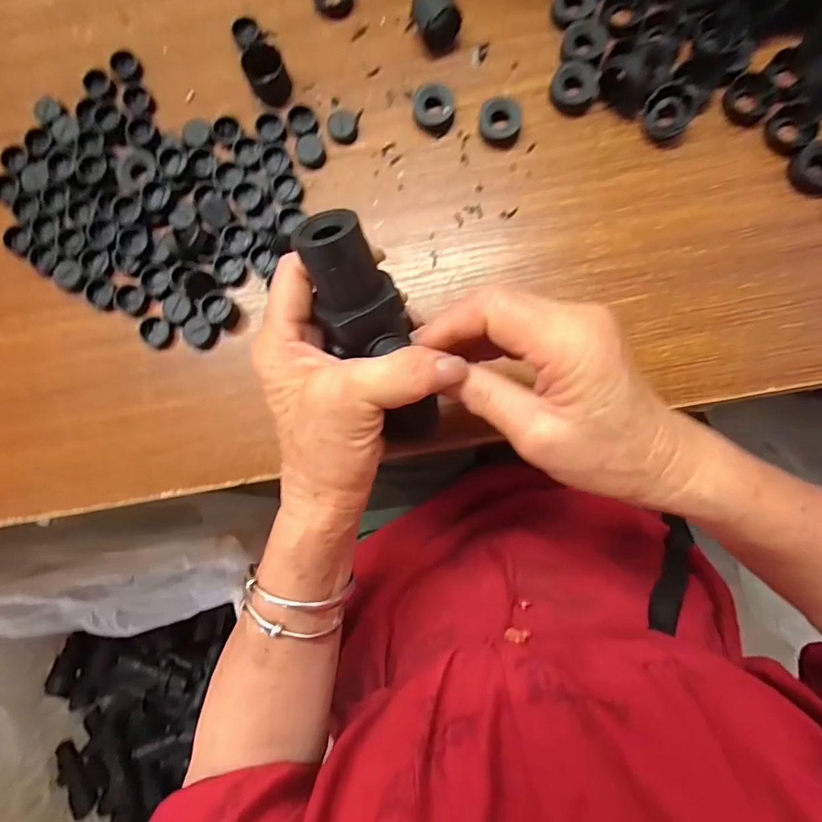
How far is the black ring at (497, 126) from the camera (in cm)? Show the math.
Edges: (500, 96), (500, 149)
Real size ≈ 3.6 cm
Apparent size = 149 - 96 = 53 px
Focal length ≈ 460 px
Depth = focal length × real size / apparent size = 460 × 3.6 / 53 = 31.2 cm
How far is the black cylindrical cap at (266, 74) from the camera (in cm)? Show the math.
Edges: (253, 43), (280, 107)
Real size ≈ 4.9 cm
Apparent size = √((280 - 253)² + (107 - 43)²) = 69 px
Depth = focal length × real size / apparent size = 460 × 4.9 / 69 = 32.7 cm
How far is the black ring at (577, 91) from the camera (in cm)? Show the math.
Edges: (574, 60), (574, 116)
Real size ≈ 3.8 cm
Apparent size = 116 - 60 = 56 px
Depth = focal length × real size / apparent size = 460 × 3.8 / 56 = 31.2 cm
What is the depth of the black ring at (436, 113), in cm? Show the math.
Edges: (434, 83), (434, 137)
Real size ≈ 3.8 cm
Apparent size = 137 - 83 = 54 px
Depth = focal length × real size / apparent size = 460 × 3.8 / 54 = 32.4 cm
